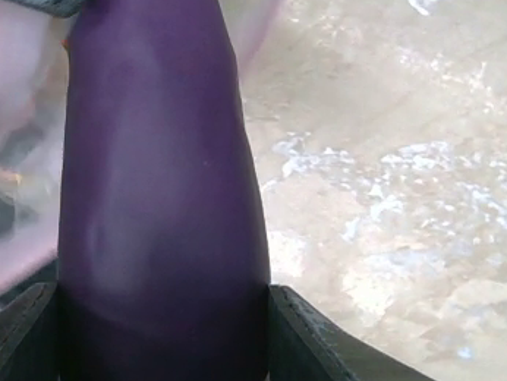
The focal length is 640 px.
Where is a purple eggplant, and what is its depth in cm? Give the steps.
Pixel: (160, 148)
Endpoints: (64, 172), (253, 168)
Span in the image = sqrt((253 - 64)^2 + (172 - 168)^2) = 189 px
Real span: about 4.2 cm
Distance = focal length * real span / span in the image = 640 * 4.2 / 189 = 14.2 cm
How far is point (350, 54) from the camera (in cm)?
38.9
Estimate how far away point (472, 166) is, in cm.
38.8
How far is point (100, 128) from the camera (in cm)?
13.8
